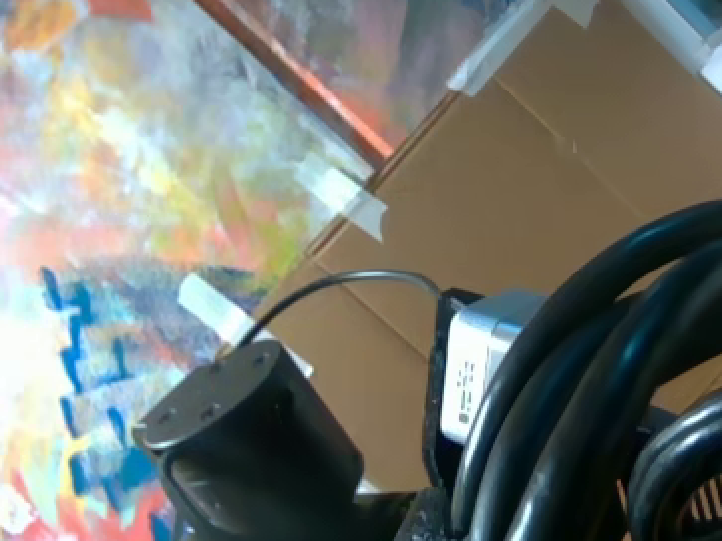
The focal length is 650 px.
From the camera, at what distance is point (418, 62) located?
967 mm

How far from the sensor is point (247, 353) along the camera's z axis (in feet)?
0.82

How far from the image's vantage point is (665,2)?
930 mm

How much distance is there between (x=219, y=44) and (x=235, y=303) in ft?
1.23

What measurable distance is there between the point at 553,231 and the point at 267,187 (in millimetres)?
429

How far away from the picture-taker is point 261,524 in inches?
9.06

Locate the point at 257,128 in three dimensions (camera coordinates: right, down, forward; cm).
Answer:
(-14.4, -20.5, 98.4)

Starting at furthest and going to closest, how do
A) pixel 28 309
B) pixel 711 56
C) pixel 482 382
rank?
pixel 28 309 → pixel 711 56 → pixel 482 382

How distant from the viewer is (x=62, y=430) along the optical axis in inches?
39.09

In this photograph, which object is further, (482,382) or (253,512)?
(253,512)

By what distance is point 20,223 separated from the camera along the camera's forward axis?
998mm

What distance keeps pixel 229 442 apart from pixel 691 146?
93.4 centimetres

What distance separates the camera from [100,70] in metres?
1.00

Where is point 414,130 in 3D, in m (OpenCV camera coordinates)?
(0.084, -0.207, 0.967)

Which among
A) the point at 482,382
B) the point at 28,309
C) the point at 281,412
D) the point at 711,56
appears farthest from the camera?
the point at 28,309

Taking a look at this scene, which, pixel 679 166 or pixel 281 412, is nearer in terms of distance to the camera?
pixel 281 412

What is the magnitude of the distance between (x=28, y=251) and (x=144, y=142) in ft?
0.73

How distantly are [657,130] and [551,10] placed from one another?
24.0 cm

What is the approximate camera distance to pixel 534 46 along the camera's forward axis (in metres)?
0.95

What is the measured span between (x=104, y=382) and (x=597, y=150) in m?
0.80

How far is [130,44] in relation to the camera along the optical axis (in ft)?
3.26

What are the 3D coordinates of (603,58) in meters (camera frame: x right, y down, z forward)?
(0.367, -0.321, 0.943)

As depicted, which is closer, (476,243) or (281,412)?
(281,412)
